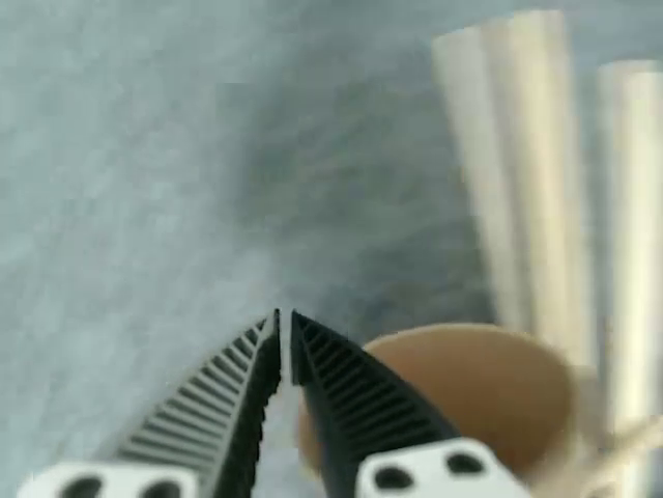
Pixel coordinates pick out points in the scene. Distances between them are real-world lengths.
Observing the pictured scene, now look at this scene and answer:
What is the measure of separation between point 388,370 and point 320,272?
51 mm

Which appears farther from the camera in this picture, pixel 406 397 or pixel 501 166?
pixel 501 166

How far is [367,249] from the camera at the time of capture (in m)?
0.145

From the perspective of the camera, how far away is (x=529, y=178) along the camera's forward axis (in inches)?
5.40

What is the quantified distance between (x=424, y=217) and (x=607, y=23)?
7.2cm

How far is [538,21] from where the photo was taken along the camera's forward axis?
0.129 m

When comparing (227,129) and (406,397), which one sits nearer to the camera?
(406,397)

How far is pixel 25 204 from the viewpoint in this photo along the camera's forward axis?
5.92 inches

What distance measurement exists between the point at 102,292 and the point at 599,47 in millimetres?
166

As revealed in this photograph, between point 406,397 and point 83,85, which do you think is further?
point 83,85

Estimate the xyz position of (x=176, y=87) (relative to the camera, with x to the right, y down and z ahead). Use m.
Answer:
(-0.046, -0.049, 0.140)

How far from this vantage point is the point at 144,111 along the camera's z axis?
0.142 meters

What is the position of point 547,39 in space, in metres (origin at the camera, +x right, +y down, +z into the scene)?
(0.060, -0.058, 0.130)

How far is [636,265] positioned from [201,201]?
0.133 m

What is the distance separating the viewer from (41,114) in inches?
5.69

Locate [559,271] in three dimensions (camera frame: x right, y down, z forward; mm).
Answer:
(69, 6, 141)

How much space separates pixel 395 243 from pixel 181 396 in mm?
78

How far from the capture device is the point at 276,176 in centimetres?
14.3

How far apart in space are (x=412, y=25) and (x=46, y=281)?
140mm

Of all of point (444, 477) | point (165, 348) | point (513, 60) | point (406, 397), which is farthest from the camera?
point (165, 348)

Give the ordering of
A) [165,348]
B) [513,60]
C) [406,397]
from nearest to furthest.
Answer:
[406,397]
[513,60]
[165,348]

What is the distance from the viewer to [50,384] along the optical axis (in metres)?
0.161

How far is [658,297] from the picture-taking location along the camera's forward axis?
5.57 inches
